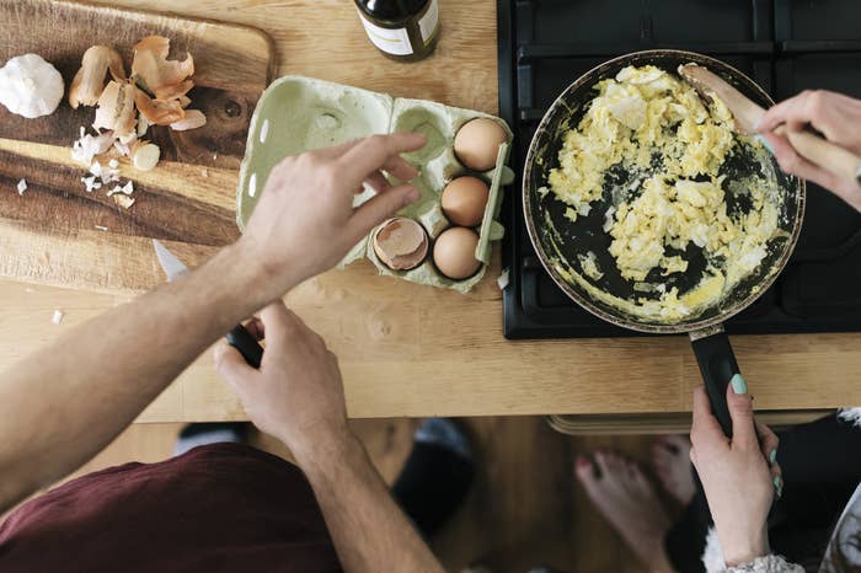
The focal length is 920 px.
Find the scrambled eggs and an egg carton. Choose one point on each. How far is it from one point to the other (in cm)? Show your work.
Scrambled eggs: pixel (663, 191), depth ≈ 81.0 cm
Egg carton: pixel (362, 118), depth ≈ 85.1 cm
Offset in the image plane ≈ 27.8 cm
Depth offset = 85.1 − 81.0 = 4.1 cm
Straight-line distance = √(offset in the image plane² + depth offset²) = √(27.8² + 4.1²) = 28.1 cm
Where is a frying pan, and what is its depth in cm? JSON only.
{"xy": [597, 241], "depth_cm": 82.2}
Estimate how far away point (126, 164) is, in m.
0.868
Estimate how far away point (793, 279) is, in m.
0.818
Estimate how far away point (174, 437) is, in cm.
113.1
